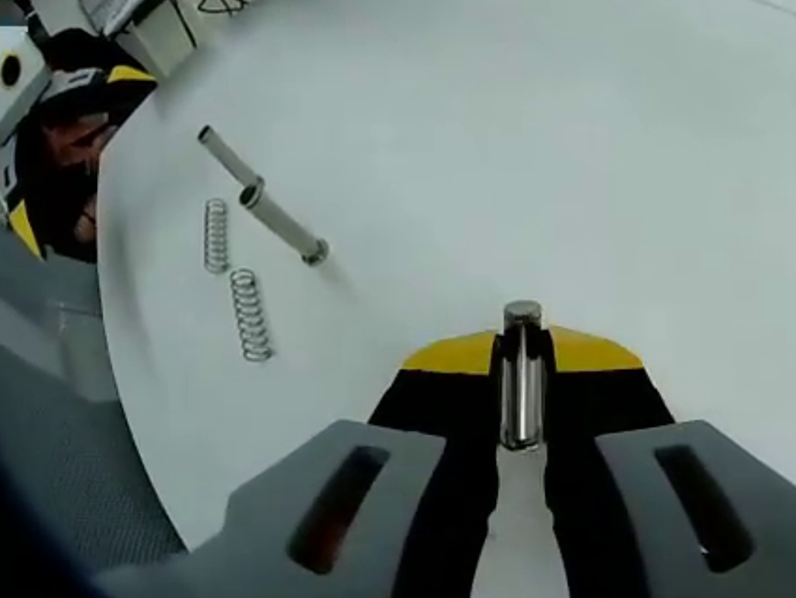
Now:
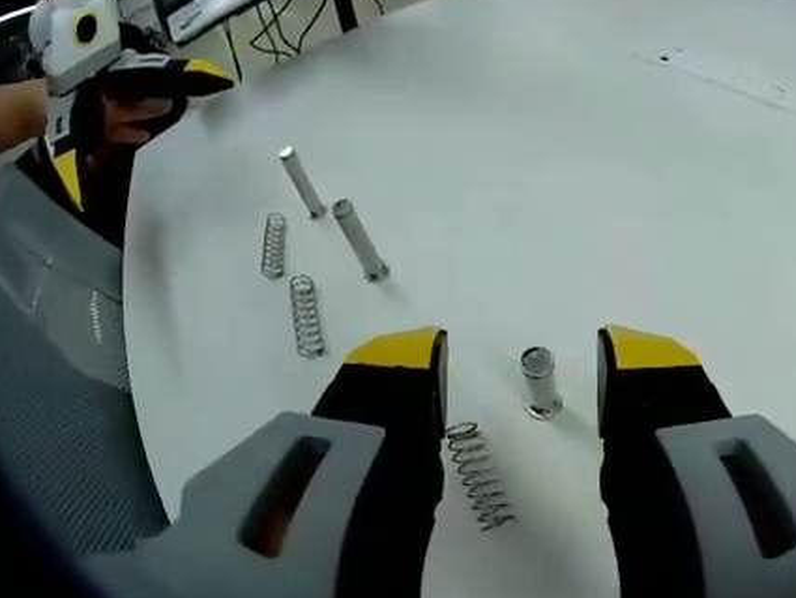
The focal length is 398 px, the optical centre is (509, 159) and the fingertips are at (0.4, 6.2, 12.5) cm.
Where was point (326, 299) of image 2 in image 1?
[268, 292]
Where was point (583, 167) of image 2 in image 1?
[547, 92]
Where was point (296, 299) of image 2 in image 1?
[240, 294]
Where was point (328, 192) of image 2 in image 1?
[266, 162]
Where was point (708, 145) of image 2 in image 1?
[697, 52]
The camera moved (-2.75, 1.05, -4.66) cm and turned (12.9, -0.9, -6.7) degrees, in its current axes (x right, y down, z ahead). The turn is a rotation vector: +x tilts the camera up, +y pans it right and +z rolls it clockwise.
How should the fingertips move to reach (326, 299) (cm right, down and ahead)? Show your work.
Same point in image 1: (268, 292)
Lens distortion: too large to triangulate
Depth by eye ≈ 21.1 cm
Right of the camera ≈ -11.0 cm
Down from the camera ≈ 8.4 cm
Offset = (right, down, depth) − fingertips = (-11.0, 8.4, 21.1) − (0.4, 6.2, 12.5) = (-11.4, 2.2, 8.6) cm
Would the fingertips close on that exact spot? no
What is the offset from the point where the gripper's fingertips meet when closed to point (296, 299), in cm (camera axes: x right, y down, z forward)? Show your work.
Same point in image 1: (240, 294)
Lens distortion: too large to triangulate
Depth by eye ≈ 20.5 cm
Right of the camera ≈ -12.8 cm
Down from the camera ≈ 8.4 cm
Offset = (right, down, depth) − fingertips = (-12.8, 8.4, 20.5) − (0.4, 6.2, 12.5) = (-13.2, 2.2, 8.0) cm
Would the fingertips close on that exact spot? no
